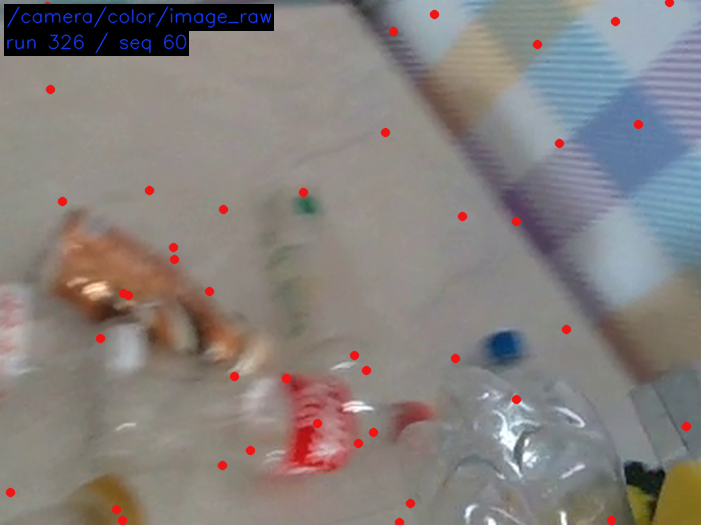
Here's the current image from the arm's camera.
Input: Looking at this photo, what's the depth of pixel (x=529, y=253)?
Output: Close to 0.79 m.
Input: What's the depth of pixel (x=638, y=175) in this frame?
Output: About 0.79 m.
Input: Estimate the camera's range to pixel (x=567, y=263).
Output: Estimated at 0.87 m.
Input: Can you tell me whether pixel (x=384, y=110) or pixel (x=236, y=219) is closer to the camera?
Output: pixel (x=236, y=219)
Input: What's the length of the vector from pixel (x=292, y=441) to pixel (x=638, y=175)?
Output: Somewhere around 0.50 m.
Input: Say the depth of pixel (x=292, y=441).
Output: Looks like 0.46 m.
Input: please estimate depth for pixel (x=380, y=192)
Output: 0.72 m.
